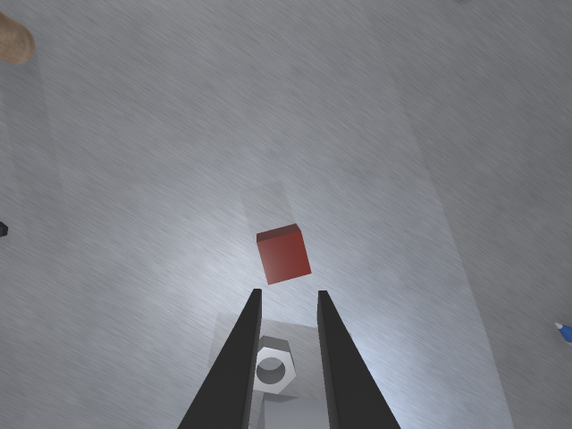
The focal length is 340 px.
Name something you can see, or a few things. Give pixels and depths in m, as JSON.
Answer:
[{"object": "block", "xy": [283, 254], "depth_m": 0.215}, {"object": "nut", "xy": [277, 374], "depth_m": 0.248}]

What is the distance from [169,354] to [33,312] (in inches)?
3.80

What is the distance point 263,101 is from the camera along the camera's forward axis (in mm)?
230

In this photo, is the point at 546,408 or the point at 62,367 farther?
the point at 546,408

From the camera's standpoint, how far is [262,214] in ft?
0.787

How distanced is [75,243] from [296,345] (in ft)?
0.561

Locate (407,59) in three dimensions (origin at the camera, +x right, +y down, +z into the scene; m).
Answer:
(0.083, -0.106, 0.234)

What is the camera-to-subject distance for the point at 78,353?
243 mm

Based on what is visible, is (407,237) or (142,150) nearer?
(142,150)

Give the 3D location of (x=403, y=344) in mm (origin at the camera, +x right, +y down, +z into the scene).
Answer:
(90, 99, 262)

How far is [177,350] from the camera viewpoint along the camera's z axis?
0.248m

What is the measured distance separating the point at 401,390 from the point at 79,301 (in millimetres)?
248

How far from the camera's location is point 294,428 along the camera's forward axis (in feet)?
0.744

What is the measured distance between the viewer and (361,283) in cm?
25.3

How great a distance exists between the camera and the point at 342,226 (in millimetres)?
246

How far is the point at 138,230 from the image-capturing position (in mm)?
235

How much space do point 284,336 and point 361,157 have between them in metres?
0.141

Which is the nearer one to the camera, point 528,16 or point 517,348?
point 528,16
